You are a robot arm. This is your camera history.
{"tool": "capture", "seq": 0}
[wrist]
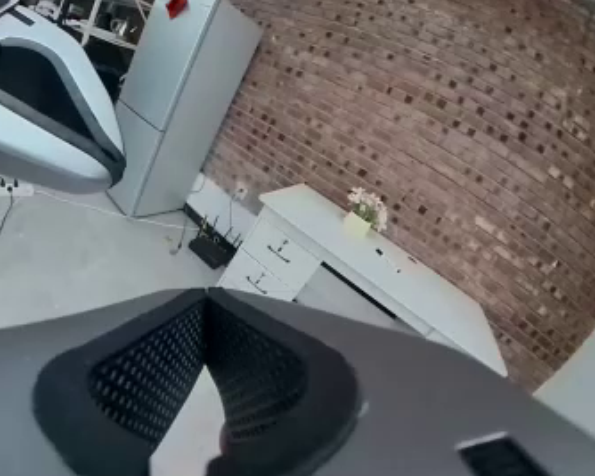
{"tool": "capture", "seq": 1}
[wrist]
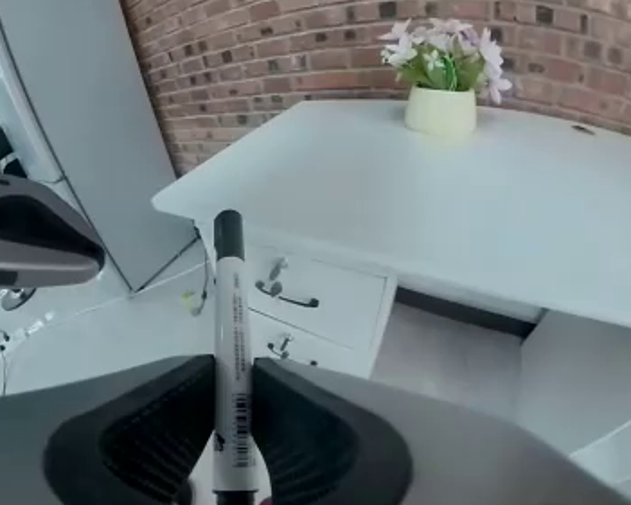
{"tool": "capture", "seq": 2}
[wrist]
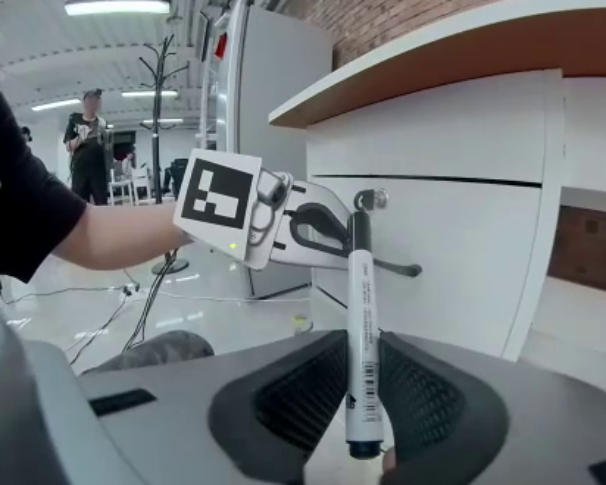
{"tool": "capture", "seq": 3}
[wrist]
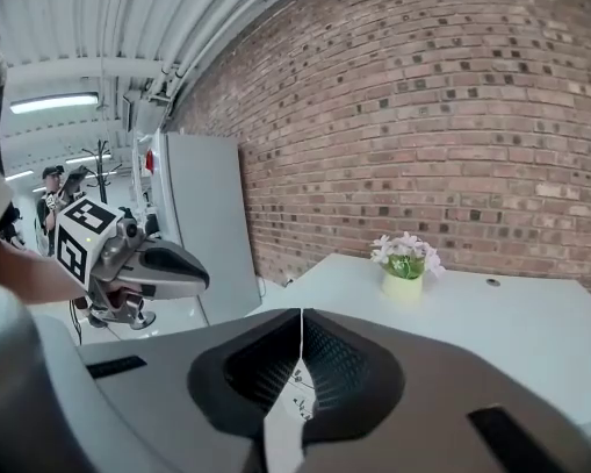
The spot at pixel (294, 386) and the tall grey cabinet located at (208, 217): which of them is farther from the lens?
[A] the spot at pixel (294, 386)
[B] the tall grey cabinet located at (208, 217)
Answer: B
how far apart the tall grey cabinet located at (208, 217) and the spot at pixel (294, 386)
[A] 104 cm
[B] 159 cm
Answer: A
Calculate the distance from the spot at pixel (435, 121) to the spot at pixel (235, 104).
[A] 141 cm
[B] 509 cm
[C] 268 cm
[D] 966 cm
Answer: A
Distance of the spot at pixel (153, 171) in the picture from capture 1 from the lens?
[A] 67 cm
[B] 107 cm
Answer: B
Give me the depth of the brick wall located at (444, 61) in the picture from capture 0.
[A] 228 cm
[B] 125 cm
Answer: B
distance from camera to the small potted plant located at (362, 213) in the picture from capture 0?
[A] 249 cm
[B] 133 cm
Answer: B
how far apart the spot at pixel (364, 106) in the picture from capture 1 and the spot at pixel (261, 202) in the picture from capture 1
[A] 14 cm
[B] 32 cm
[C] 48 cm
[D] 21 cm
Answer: C
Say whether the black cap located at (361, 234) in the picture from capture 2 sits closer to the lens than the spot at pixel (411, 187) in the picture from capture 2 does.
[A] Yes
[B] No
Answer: A
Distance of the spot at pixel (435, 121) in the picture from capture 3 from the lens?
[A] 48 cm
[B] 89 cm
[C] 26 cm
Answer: A
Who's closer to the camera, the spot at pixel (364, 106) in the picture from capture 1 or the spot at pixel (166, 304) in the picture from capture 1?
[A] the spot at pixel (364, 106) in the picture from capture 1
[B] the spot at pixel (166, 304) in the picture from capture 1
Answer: A
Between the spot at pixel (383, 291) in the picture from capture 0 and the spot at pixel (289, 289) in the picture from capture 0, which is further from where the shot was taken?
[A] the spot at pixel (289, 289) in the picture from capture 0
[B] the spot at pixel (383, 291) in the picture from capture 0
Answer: A
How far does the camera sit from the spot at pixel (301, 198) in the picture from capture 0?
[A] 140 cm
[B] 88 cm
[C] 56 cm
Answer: A
